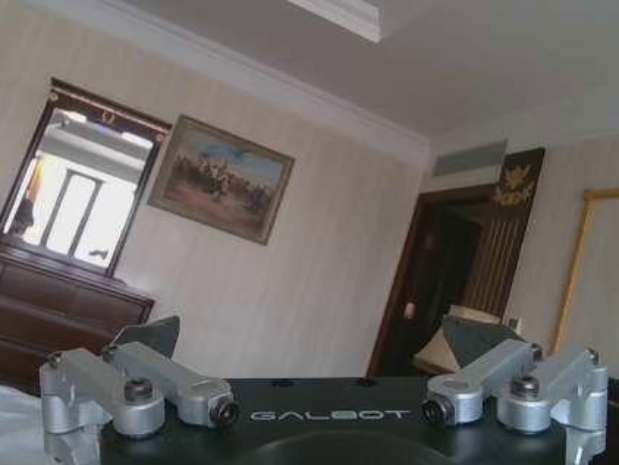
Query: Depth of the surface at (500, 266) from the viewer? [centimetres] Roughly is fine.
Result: 304 cm
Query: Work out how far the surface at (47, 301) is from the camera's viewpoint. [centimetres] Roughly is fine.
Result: 283 cm
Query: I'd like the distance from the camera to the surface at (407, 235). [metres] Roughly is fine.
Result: 4.06 m
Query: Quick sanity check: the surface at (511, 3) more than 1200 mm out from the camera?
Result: Yes
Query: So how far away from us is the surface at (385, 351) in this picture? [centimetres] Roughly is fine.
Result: 385 cm
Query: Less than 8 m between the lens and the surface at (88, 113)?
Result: Yes
